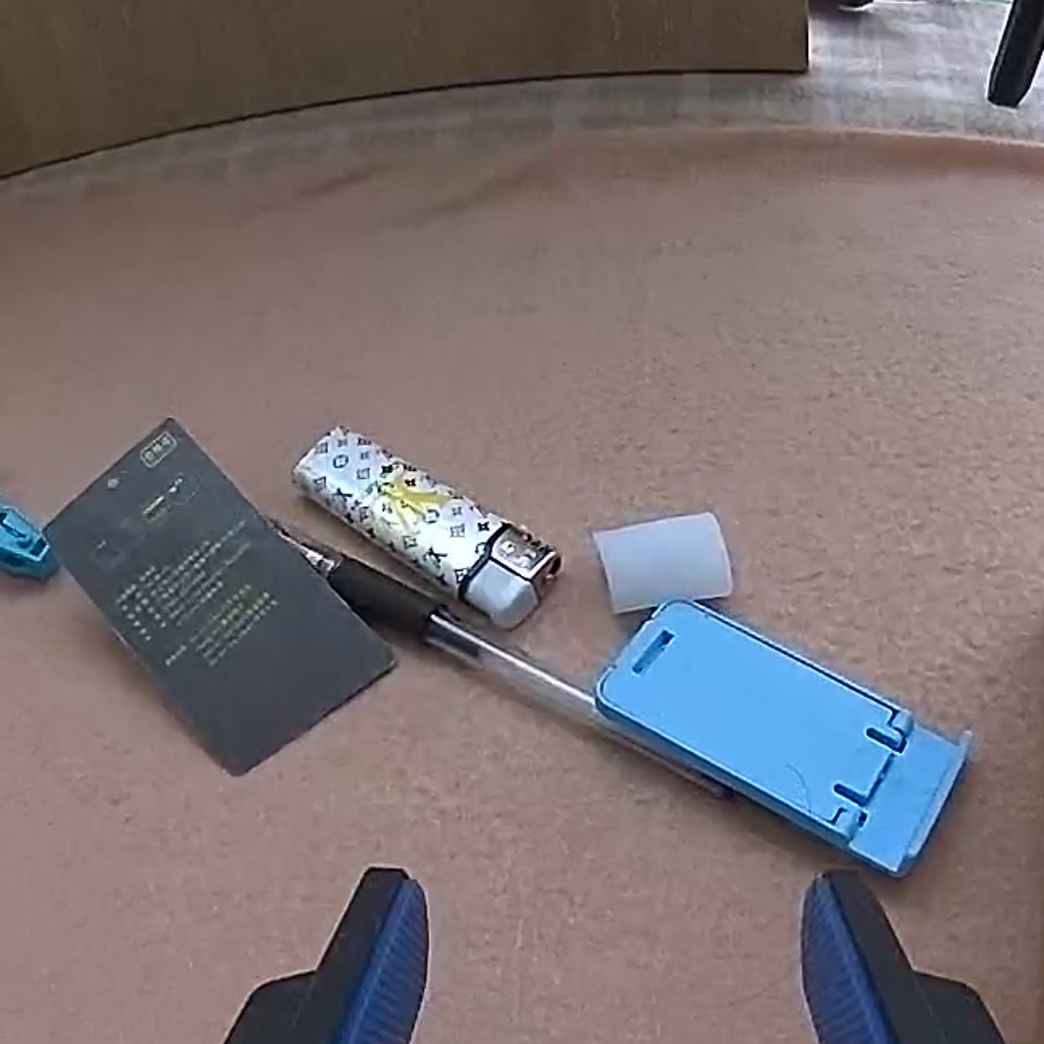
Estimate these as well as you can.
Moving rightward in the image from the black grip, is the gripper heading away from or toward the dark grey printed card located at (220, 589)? away from
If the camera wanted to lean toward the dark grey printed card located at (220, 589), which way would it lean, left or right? left
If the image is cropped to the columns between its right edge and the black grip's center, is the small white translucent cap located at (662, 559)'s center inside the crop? yes
